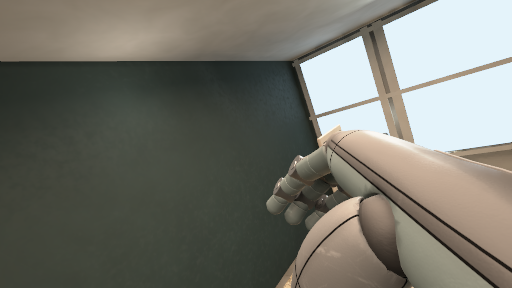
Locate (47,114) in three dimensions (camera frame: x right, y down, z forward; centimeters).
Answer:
(-130.6, -18.5, 151.7)

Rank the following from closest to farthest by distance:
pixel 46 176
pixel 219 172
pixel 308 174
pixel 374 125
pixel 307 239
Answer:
pixel 307 239
pixel 308 174
pixel 46 176
pixel 219 172
pixel 374 125

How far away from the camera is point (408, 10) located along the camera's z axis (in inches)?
123.80

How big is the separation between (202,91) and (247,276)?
1987 mm

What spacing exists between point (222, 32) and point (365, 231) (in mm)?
2236

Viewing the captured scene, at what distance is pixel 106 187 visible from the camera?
168.7 cm

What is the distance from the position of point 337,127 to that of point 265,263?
173.6 centimetres

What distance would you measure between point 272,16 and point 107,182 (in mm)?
1849

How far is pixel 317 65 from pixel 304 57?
0.341 metres

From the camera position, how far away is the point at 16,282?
4.190 feet

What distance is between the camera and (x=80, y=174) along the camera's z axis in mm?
1587

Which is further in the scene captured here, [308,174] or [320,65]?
[320,65]

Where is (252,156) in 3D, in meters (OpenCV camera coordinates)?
(-0.043, 0.153, 2.966)

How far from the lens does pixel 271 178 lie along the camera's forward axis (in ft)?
10.411

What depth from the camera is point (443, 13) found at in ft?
9.798

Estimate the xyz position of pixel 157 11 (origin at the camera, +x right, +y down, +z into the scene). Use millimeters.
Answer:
(-584, -785, 1436)

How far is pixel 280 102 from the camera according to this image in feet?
12.271

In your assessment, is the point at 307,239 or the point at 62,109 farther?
the point at 62,109

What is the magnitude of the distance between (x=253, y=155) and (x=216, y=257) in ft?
3.985

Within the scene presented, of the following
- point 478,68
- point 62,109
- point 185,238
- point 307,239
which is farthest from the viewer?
point 478,68

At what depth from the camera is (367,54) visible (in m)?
3.543

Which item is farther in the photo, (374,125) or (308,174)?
(374,125)

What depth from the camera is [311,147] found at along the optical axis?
424.8 cm
